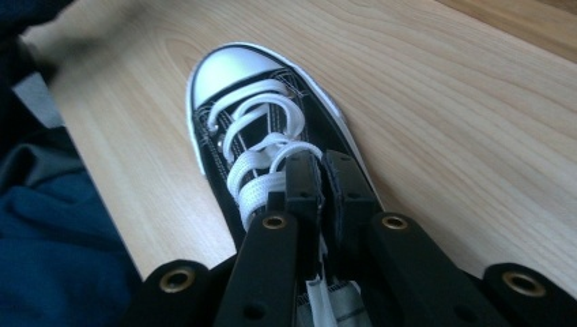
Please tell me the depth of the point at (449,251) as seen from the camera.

0.153 m

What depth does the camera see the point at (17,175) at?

0.284 m

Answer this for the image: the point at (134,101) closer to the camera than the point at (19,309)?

nope

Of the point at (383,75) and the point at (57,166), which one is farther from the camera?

the point at (57,166)

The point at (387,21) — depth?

0.223 m

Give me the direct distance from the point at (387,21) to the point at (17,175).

0.363 m

